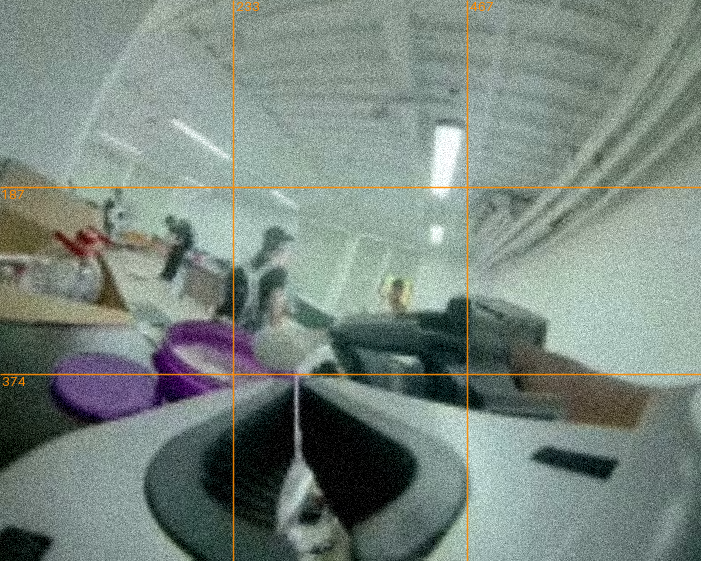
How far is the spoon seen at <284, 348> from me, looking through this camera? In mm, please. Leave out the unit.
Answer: 206
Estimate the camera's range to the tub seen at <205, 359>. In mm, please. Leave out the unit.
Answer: 309
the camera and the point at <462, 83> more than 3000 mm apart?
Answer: no
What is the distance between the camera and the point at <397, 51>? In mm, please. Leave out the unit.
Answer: 1173
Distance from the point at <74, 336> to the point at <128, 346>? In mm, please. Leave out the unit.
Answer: 112
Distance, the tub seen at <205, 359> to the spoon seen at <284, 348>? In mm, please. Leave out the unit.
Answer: 177
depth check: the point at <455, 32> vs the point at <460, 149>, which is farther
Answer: point at <460, 149>
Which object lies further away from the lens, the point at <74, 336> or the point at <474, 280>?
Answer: point at <474, 280>
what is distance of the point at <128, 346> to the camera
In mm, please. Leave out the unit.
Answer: 418
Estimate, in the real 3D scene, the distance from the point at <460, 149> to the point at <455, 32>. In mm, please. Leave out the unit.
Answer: 768
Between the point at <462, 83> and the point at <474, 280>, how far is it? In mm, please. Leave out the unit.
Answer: 3598
